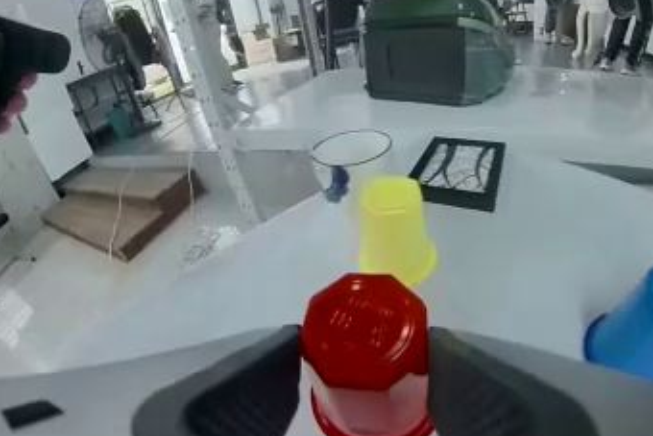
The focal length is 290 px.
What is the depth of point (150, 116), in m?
2.978
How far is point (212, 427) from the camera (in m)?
0.052
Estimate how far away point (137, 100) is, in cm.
278.5
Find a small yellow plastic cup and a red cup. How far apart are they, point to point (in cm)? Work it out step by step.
Small yellow plastic cup: pixel (394, 244), depth ≈ 22.9 cm
Red cup: pixel (365, 327), depth ≈ 9.8 cm
Offset across the image ≈ 2.4 cm
Depth offset = 22.9 - 9.8 = 13.1 cm
Distance = √(offset across the image² + depth offset²) = √(2.4² + 13.1²) = 13.3 cm
